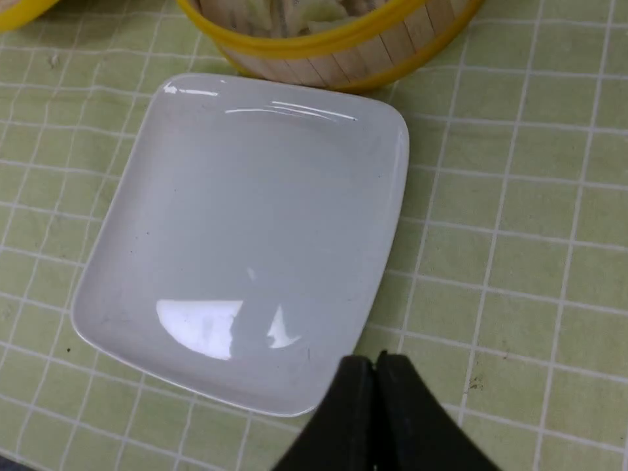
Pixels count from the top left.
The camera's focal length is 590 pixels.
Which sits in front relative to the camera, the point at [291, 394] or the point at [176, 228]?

the point at [291, 394]

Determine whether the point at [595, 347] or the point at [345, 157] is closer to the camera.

the point at [595, 347]

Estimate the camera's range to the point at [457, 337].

approx. 38.1 centimeters

